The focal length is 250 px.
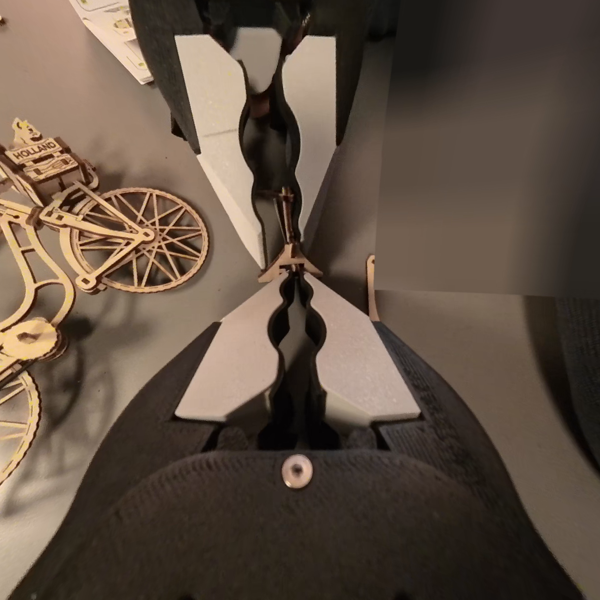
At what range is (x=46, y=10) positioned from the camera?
0.20 m

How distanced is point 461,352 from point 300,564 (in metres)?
0.15

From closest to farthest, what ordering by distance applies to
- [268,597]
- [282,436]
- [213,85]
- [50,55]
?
[268,597] < [213,85] < [282,436] < [50,55]

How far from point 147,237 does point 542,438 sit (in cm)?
25.3

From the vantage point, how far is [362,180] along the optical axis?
0.19 meters

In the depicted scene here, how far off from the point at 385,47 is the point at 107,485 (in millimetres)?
354

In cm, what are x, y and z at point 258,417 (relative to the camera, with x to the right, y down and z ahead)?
(-1.1, 3.2, 6.9)

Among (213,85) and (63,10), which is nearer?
(213,85)

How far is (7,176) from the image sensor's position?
0.408ft

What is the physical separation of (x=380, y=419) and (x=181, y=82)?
0.14 m

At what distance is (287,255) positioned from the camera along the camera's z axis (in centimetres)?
14.3

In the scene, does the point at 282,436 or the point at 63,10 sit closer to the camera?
the point at 282,436

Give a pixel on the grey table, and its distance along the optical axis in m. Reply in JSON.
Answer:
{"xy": [97, 97], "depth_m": 0.182}

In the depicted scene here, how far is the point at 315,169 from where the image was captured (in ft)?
0.41

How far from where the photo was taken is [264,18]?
109mm

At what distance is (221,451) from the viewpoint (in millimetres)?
56

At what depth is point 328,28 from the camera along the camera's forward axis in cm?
10.7

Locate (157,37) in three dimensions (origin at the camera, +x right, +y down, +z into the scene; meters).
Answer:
(-0.055, -0.101, 0.097)
